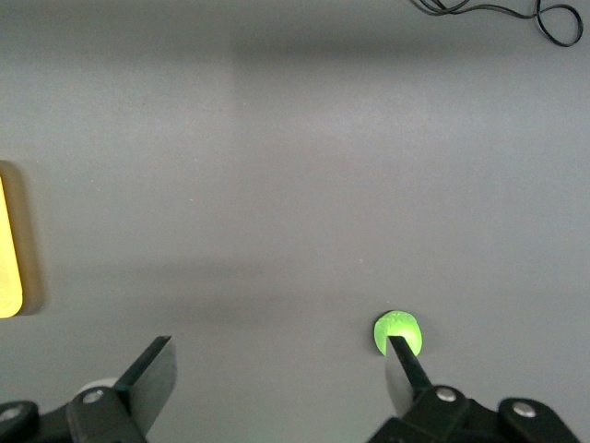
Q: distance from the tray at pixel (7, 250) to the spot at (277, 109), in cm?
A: Just about 50.9 centimetres.
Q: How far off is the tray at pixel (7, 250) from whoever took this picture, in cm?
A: Roughly 59.3 centimetres.
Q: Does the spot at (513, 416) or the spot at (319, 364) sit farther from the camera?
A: The spot at (319, 364) sits farther back.
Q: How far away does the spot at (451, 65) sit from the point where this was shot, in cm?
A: Close to 53.9 centimetres.
